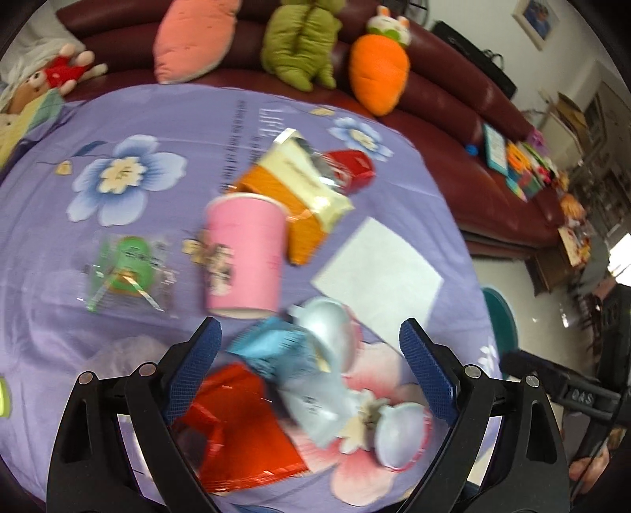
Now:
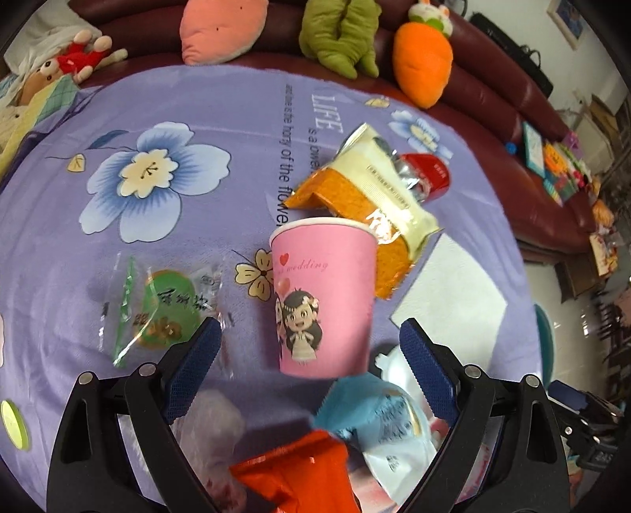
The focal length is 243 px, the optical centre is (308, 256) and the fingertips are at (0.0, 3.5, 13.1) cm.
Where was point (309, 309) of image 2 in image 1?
[227, 256]
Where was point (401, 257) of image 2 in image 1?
[315, 230]
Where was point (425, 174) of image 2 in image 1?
[346, 166]
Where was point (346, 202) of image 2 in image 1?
[267, 188]
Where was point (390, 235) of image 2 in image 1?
[304, 212]
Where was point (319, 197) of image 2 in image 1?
[248, 186]
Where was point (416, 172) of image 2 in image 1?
[336, 164]
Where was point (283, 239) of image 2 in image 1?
[211, 211]
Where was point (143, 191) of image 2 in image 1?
[119, 189]
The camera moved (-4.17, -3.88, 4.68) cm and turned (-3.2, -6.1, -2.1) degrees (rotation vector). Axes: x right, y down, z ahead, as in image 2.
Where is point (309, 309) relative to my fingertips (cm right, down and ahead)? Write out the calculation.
In image 1: (227, 256)
Lens distortion: small
Corrected for the turn = (227, 256) rotated by (3.2, 6.1, 2.1) degrees = (255, 240)
Parallax in y = 240 - 309 = -69 px
Pixels from centre = 240 - 256 = -16 px
Depth = (focal length × move down - pixels from centre × move ahead) / parallax = (243 × (-3.88) - (-16) × 4.68) / (-69) = (-942.84 - (-74.88)) / (-69) = -867.96 / (-69) = 12.6 cm
Right of the camera = (x - centre x) × depth / focal length = (309 - 308) × 12.6 / 243 = 0.1 cm
Down from the camera = (y - centre y) × depth / focal length = (309 - 256) × 12.6 / 243 = 2.7 cm
Offset = (right, down, depth) - fingertips = (0.1, 2.7, 12.6) - (0.0, 3.5, 13.1) = (0.1, -0.8, -0.5) cm
Between the fingers? yes
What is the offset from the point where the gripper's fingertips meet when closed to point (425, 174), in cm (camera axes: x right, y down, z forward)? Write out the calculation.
In image 1: (346, 166)
Lens distortion: too large to triangulate
Depth by eye ≈ 22.6 cm
Right of the camera ≈ 12.4 cm
Down from the camera ≈ -8.7 cm
Offset = (right, down, depth) - fingertips = (12.4, -8.7, 22.6) - (0.0, 3.5, 13.1) = (12.4, -12.2, 9.5) cm
Between the fingers? no
